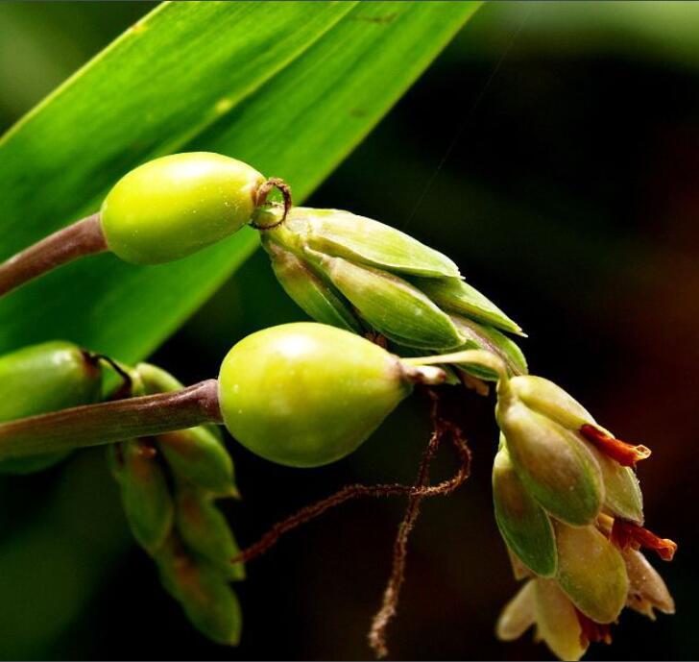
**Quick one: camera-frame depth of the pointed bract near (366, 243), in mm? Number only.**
77

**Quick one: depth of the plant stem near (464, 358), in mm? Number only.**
70

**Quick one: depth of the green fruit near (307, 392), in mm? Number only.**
69

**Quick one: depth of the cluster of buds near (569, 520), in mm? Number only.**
72

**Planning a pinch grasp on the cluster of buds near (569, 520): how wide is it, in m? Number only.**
0.007

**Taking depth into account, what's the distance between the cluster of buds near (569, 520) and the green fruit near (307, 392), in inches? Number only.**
0.6

